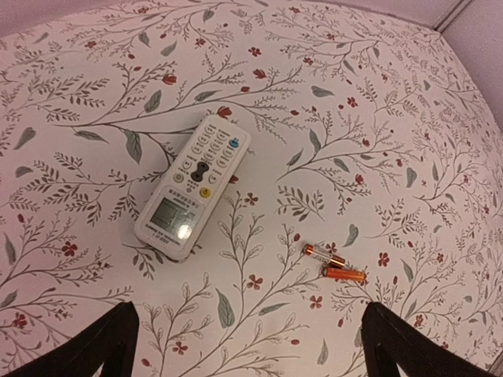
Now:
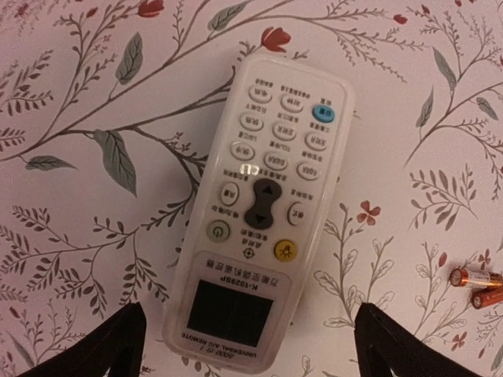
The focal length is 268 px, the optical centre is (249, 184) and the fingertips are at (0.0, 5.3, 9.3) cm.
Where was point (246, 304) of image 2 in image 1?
[181, 215]
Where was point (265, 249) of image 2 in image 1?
[196, 190]
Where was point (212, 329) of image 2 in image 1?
[162, 224]
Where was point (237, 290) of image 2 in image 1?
[179, 205]
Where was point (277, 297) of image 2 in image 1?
[196, 213]
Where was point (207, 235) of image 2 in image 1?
[173, 178]
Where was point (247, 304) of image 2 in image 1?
[182, 215]
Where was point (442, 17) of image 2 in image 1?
[324, 114]
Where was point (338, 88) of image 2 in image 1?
[243, 135]
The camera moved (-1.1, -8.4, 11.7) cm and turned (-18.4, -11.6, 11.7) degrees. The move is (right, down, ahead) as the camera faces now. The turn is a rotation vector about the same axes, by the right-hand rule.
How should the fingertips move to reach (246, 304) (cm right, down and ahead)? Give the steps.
Match in image 1: (181, 215)
Lens distortion: small
Without the rotation = (181, 215) rotated by (18.4, 11.6, -11.7) degrees = (235, 136)
Shift in y = 136 - 304 = -168 px
Pixels from centre = 136 - 184 = -48 px
Depth = (focal length * move down - pixels from centre * move ahead) / shift = (268 * (-8.4) - (-48) * 11.7) / (-168) = (-2251.2 - (-561.6)) / (-168) = -1689.6 / (-168) = 10.1 cm
Right of the camera: about -0.1 cm
Down from the camera: about 4.8 cm
Offset = (right, down, depth) - fingertips = (-0.1, 4.8, 10.1) - (0.0, 5.3, 9.3) = (-0.1, -0.5, 0.8) cm
Between the fingers? maybe
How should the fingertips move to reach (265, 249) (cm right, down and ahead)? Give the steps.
Match in image 1: (196, 190)
Lens distortion: small
Without the rotation = (196, 190) rotated by (18.4, 11.6, -11.7) degrees = (243, 108)
Shift in y = 108 - 249 = -141 px
Pixels from centre = 108 - 184 = -76 px
Depth = (focal length * move down - pixels from centre * move ahead) / shift = (268 * (-8.4) - (-76) * 11.7) / (-141) = (-2251.2 - (-889.2)) / (-141) = -1362 / (-141) = 9.7 cm
Right of the camera = (x - centre x) * depth / focal length = (265 - 249) * 9.7 / 268 = 0.6 cm
Down from the camera = (y - centre y) * depth / focal length = (249 - 184) * 9.7 / 268 = 2.4 cm
Offset = (right, down, depth) - fingertips = (0.6, 2.4, 9.7) - (0.0, 5.3, 9.3) = (0.6, -2.9, 0.4) cm
Between the fingers? no
